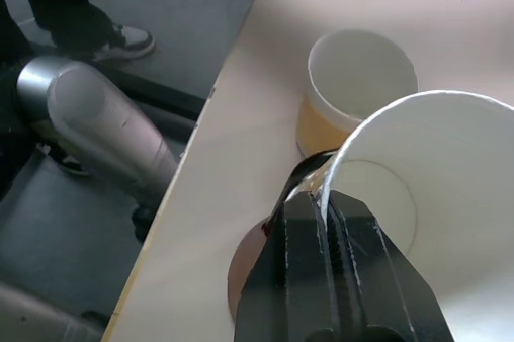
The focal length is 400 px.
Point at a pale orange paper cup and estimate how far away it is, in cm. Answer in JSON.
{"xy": [359, 71], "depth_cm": 27.1}
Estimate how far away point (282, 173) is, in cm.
30.3
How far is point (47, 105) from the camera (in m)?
0.377
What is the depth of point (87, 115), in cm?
40.1
